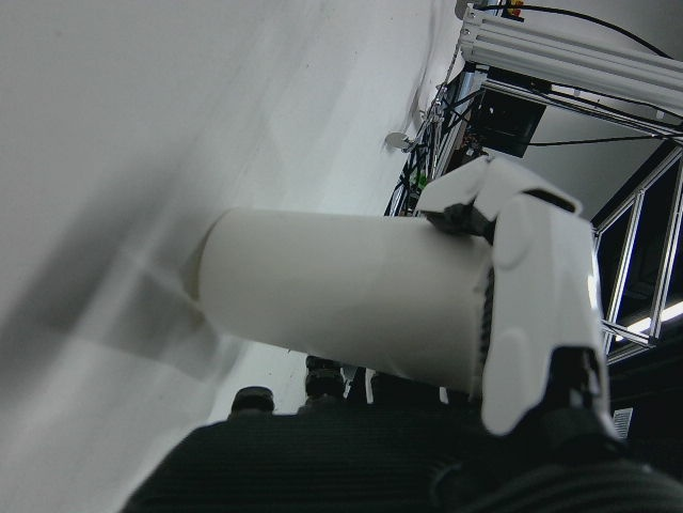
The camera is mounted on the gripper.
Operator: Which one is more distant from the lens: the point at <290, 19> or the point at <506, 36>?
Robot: The point at <506, 36>
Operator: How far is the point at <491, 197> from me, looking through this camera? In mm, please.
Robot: 105 mm
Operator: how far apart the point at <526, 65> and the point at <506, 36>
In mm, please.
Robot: 48 mm
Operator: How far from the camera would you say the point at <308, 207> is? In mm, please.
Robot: 307 mm
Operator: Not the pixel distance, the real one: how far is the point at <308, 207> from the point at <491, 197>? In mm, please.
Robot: 210 mm
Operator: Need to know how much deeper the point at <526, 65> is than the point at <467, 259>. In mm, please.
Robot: 529 mm
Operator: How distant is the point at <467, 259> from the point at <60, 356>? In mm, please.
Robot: 113 mm
